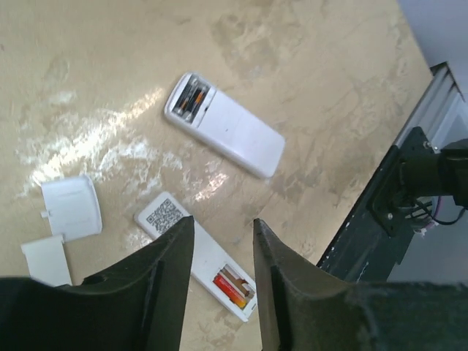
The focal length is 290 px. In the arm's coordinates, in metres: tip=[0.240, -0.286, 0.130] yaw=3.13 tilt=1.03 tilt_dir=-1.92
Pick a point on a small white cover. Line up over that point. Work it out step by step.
Small white cover: at (70, 199)
Spot straight below the gripper: (165, 217)
Offset right in the image ≈ -0.071 m
Offset up in the image ≈ 0.015 m
Image right, in the arm's axes = (cos(yaw), sin(yaw)) = (cos(3.13), sin(3.13)) = (-1.000, 0.012)
Image up, in the arm's axes = (-sin(yaw), cos(yaw)) = (-0.012, -1.000)
Move = offset right × image right + offset up × image up = -0.071 × (-1.000, 0.012) + 0.015 × (-0.012, -1.000) = (0.071, -0.016) m
New position = tip + move = (0.240, -0.286) + (0.071, -0.016) = (0.311, -0.302) m
Distance to move = √(0.071² + (-0.016)²) = 0.073 m
Lined up before the move (within 0.02 m)? 0.073 ≥ 0.02, so no
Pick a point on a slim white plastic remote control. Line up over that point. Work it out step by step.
Slim white plastic remote control: at (197, 107)
Spot straight below the gripper: (165, 217)
Offset right in the image ≈ 0.031 m
Offset up in the image ≈ 0.104 m
Image right, in the arm's axes = (cos(yaw), sin(yaw)) = (cos(3.13), sin(3.13)) = (-1.000, 0.012)
Image up, in the arm's axes = (-sin(yaw), cos(yaw)) = (-0.012, -1.000)
Move = offset right × image right + offset up × image up = 0.031 × (-1.000, 0.012) + 0.104 × (-0.012, -1.000) = (-0.032, -0.104) m
New position = tip + move = (0.240, -0.286) + (-0.032, -0.104) = (0.208, -0.390) m
Distance to move = √((-0.032)² + (-0.104)²) = 0.109 m
Lined up before the move (within 0.02 m)? 0.109 ≥ 0.02, so no
